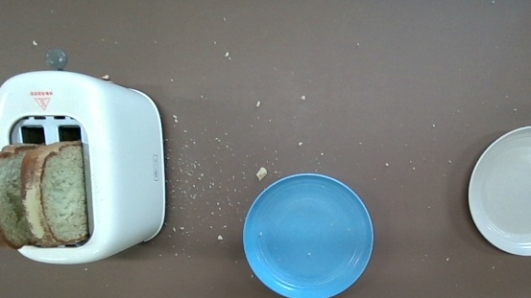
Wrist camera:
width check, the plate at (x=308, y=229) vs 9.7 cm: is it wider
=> Yes
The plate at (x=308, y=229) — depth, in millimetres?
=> Roughly 585 mm.
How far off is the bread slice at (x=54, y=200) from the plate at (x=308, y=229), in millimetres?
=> Just about 335 mm.
